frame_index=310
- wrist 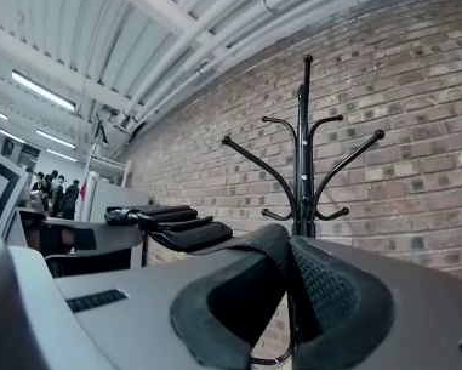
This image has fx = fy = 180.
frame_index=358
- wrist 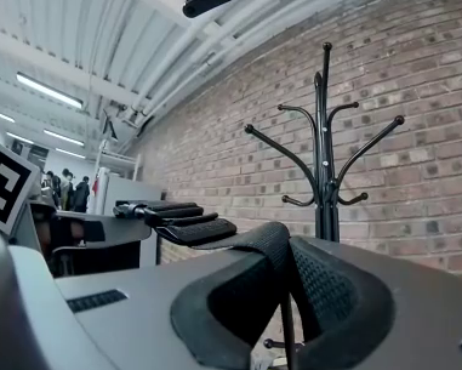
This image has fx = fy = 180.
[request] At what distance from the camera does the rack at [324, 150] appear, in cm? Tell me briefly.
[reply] Around 37.5 cm.
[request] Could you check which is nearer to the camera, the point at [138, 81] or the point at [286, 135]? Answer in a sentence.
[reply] The point at [286, 135] sits closer.
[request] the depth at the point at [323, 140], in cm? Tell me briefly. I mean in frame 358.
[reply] Looks like 37.8 cm.
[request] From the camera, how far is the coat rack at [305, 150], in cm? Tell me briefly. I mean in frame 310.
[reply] Estimated at 40.1 cm.
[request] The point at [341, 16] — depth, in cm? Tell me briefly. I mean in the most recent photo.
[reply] About 61.2 cm from the camera.
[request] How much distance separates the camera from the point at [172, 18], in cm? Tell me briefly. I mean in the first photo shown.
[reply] About 115.7 cm.
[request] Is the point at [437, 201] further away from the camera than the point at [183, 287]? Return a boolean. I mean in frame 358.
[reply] True
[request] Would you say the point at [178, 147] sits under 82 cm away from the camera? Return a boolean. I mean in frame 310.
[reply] False
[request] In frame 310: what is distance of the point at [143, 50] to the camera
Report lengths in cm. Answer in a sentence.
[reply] It's 172.0 cm away.
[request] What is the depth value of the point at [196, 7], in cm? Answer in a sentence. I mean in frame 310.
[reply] The depth is 115.4 cm.
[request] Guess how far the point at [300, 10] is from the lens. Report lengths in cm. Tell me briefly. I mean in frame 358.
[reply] Somewhere near 79.7 cm.
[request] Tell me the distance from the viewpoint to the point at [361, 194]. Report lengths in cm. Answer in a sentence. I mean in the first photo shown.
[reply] Its depth is about 51.3 cm.
